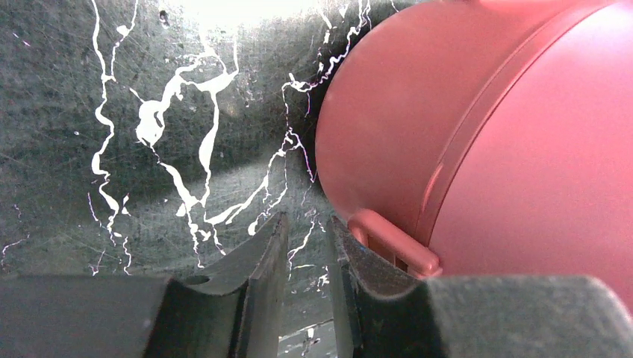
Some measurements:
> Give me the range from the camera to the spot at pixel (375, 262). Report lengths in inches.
3.5
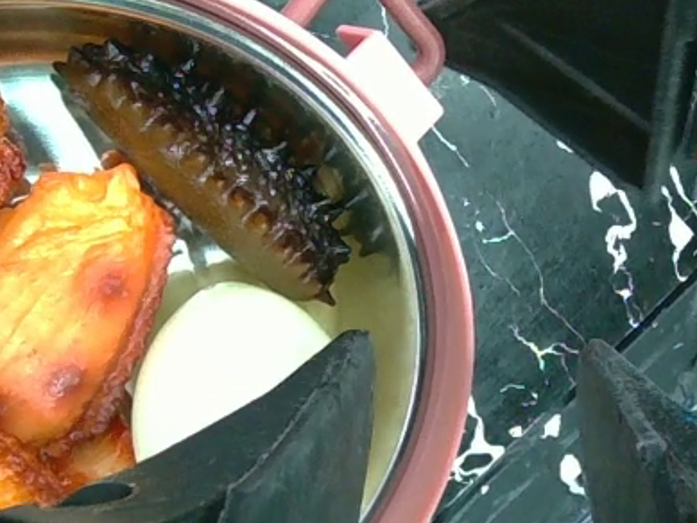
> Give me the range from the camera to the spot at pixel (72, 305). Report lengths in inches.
6.6
